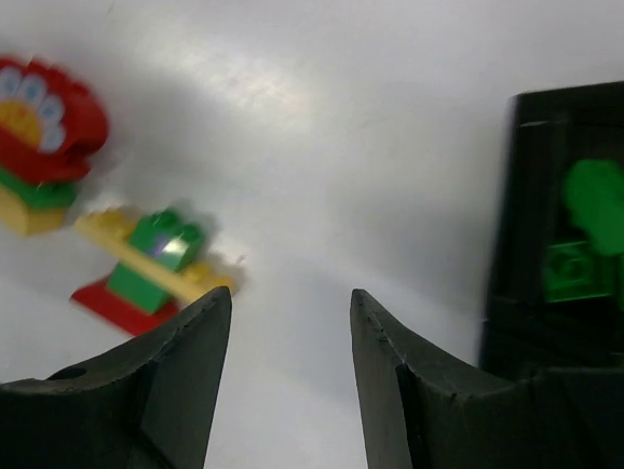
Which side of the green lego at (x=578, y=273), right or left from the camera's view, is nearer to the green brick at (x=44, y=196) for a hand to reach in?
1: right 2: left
2: left
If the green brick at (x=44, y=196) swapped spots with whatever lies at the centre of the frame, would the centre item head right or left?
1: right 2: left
2: left
